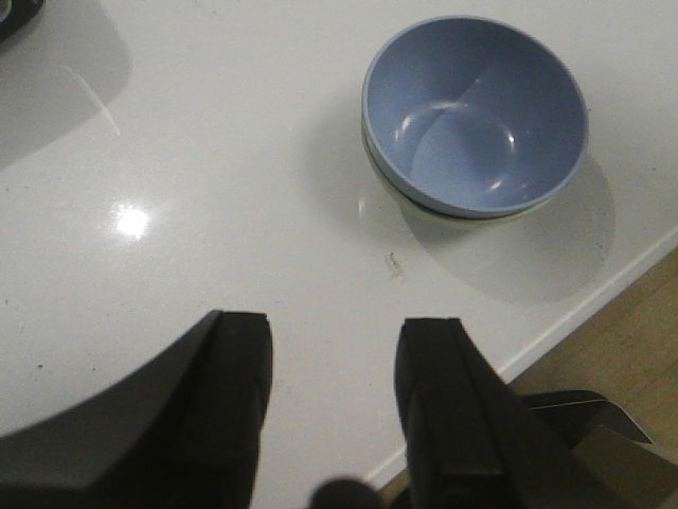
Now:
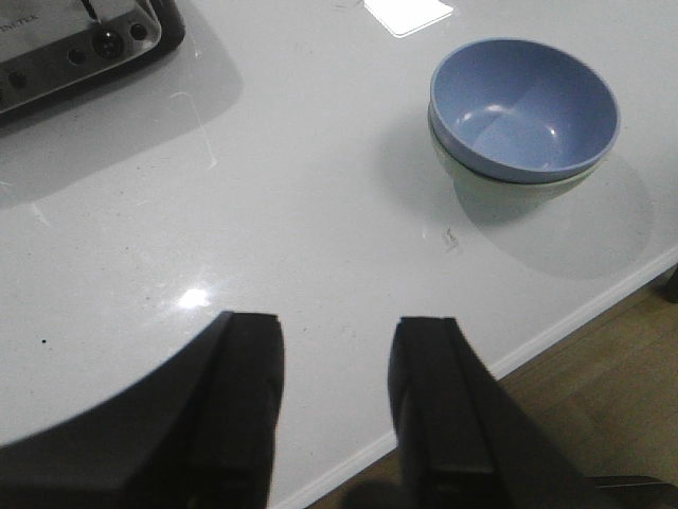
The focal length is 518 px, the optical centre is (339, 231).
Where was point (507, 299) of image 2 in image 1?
hidden
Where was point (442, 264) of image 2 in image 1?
[386, 297]
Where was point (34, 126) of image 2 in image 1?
out of view
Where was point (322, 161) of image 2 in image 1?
[241, 167]
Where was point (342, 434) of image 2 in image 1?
out of view
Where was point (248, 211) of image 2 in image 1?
[155, 239]
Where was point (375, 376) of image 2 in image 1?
[317, 442]
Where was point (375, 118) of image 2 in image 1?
[302, 105]
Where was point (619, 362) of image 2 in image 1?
hidden
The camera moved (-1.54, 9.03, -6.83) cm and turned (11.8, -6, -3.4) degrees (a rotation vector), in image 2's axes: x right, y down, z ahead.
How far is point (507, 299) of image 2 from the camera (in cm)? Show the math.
Same point in image 1: hidden, so can't triangulate
Depth ≈ 37.1 cm
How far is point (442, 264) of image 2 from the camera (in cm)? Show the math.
Same point in image 1: (386, 297)
Lens distortion: small
Corrected for the turn = (386, 297) rotated by (-11.8, 6, 3.4) degrees = (438, 417)
Parallax in y = 417 - 264 = 153 px
Pixels from centre = 417 - 231 = 186 px
Depth = (focal length * move down - pixels from centre * move ahead) / parallax = (518 * 9.03 - 186 * (-6.83)) / 153 = (4677.54 - (-1270.38)) / 153 = 5947.92 / 153 = 38.9 cm
